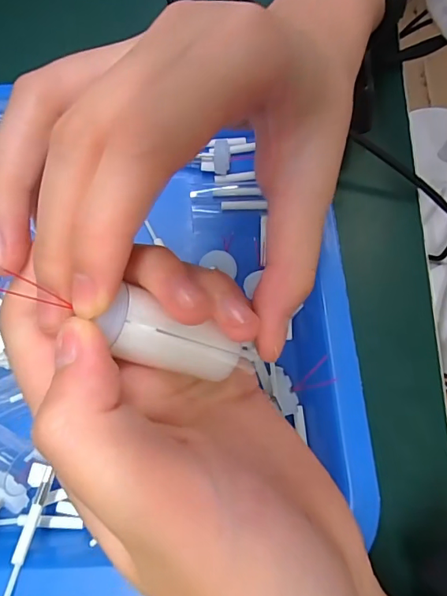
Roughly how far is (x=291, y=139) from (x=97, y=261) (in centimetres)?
7.2

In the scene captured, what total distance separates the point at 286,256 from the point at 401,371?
15.1 centimetres

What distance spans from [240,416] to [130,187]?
0.083 m

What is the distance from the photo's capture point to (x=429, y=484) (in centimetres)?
23.6

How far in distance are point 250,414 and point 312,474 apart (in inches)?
0.97

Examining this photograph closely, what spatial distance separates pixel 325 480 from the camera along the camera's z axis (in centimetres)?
14.4

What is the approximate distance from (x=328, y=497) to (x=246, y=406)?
0.113 feet

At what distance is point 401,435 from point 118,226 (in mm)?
202

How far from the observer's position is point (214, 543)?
0.096 meters

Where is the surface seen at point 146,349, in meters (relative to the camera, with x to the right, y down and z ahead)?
(-0.021, 0.013, 0.126)

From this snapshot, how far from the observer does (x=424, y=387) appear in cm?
25.3

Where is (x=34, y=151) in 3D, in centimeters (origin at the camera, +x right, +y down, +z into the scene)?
(-4.9, -3.8, 11.3)

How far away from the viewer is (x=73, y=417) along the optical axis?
9.6 centimetres

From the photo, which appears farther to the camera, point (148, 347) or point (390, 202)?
point (390, 202)

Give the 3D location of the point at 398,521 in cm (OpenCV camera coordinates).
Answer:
(8.3, 10.4, 23.3)

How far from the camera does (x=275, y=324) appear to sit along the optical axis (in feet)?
0.461

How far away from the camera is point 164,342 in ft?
0.422

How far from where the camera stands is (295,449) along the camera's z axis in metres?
0.148

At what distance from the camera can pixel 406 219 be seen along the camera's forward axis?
28.8 centimetres
